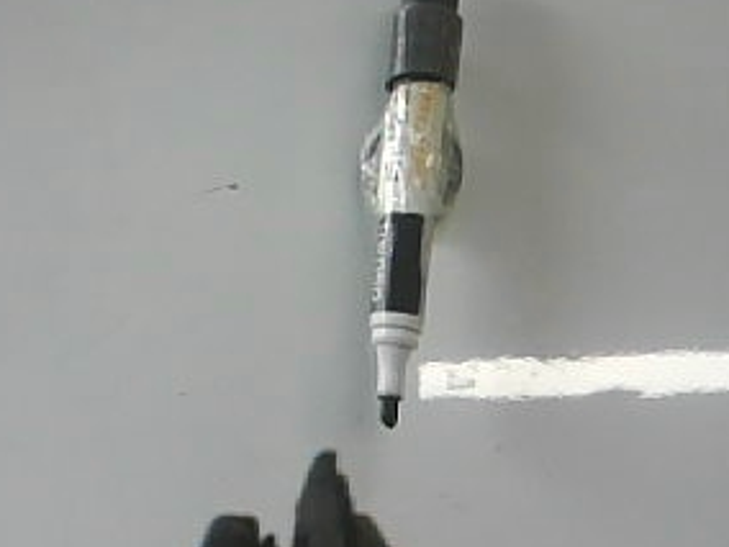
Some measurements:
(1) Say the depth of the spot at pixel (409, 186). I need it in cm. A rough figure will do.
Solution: I'd estimate 35 cm.
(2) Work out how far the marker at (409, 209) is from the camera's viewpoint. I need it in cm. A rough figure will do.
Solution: I'd say 34 cm.
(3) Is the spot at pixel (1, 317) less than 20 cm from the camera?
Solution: No
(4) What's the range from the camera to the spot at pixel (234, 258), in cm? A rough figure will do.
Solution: Its depth is about 37 cm.
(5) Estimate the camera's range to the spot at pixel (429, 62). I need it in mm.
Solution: I'd say 354 mm.
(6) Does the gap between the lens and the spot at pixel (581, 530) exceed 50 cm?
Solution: No
